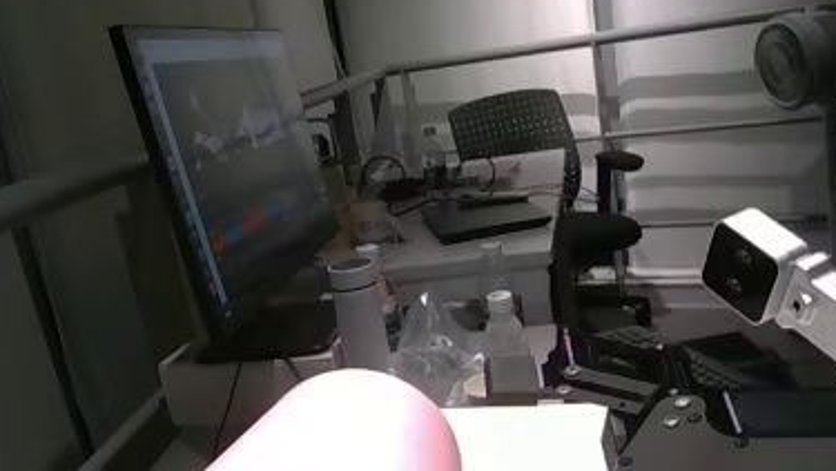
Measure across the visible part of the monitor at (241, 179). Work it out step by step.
True size ~ 36.3 cm
Opposite edges: (193, 29), (277, 288)
Size in the image = sqrt((277 - 193)**2 + (288 - 29)**2) = 272 px
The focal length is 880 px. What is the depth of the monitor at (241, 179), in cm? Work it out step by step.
Depth = focal length * true size / size in the image = 880 * 36.3 / 272 = 117.4 cm
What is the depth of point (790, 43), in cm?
268.2
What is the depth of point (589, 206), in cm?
357.3
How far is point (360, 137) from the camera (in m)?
3.559
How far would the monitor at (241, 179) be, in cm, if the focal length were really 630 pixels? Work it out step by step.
Depth = focal length * true size / size in the image = 630 * 36.3 / 272 = 84.1 cm
